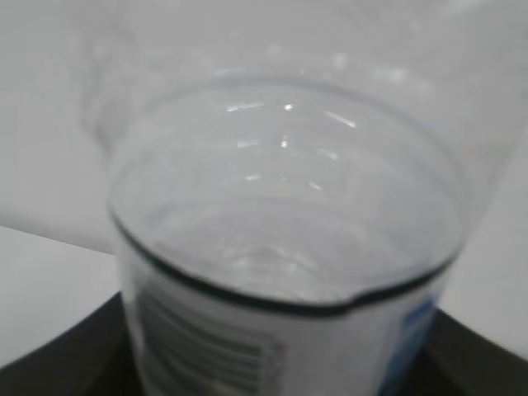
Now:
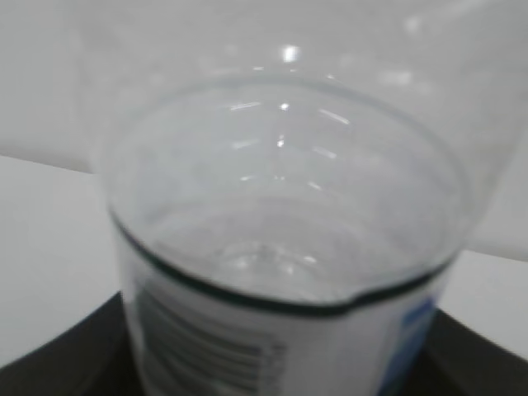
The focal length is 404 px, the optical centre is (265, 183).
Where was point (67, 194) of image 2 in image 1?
[107, 277]
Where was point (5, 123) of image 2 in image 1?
[58, 210]
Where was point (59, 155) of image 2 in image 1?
[102, 239]
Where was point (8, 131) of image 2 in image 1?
[60, 217]
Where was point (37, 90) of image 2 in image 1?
[90, 185]
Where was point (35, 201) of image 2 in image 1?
[79, 284]
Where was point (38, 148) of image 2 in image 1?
[84, 232]
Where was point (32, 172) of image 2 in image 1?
[78, 255]
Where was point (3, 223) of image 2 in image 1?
[52, 304]
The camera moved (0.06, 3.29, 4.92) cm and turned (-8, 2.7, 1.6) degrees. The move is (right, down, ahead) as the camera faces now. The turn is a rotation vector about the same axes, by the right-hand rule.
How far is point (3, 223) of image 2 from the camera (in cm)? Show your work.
In image 1: (52, 304)
Lens distortion: small
With the camera's turn undone = (52, 304) rotated by (8, -2.7, -1.6) degrees = (37, 253)
Disparity in x = 37 - 3 = 34 px
Pixels from centre = 37 - 265 = -228 px
Depth = (focal length × move right - pixels from centre × move ahead) / disparity = (404 × 0.06 - (-228) × 4.92) / 34 = (24.24 - (-1121.76)) / 34 = 1146 / 34 = 33.7 cm
